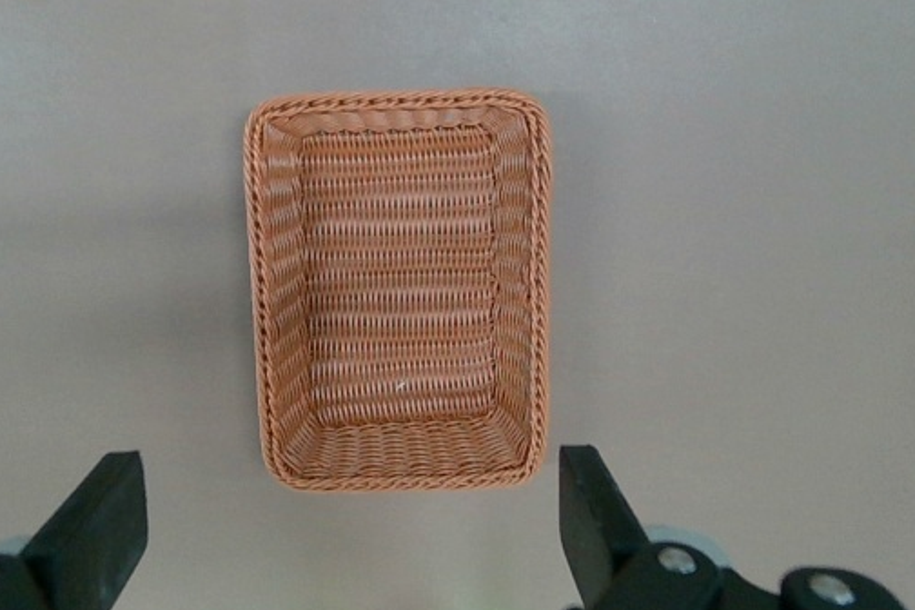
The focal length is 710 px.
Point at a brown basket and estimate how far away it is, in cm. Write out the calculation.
Position in the image: (398, 206)
Edge pixels: (396, 93), (405, 487)
Size in pixels = sqrt((405 - 396)^2 + (487 - 93)^2) = 394 px
Physical size: about 32.9 cm
Depth = focal length * physical size / size in pixels = 710 * 32.9 / 394 = 59.3 cm
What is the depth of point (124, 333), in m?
0.640
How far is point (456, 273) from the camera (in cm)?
62.6
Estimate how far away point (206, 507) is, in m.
0.664
